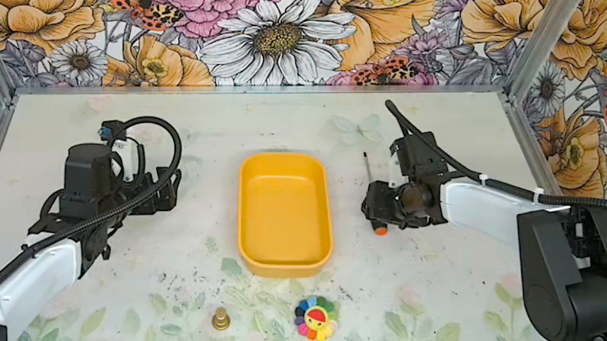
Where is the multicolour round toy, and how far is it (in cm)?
(316, 319), 88.5 cm
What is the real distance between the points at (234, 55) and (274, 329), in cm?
60.2
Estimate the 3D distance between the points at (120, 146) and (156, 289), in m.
0.280
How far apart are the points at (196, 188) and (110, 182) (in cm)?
36.1
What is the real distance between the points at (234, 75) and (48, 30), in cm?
42.0
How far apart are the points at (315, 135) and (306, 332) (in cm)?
43.8
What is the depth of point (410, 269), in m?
0.963
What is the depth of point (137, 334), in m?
0.882
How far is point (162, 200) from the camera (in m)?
0.821
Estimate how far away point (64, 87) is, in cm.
127.7
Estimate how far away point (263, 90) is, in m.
1.285
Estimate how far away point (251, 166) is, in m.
1.028
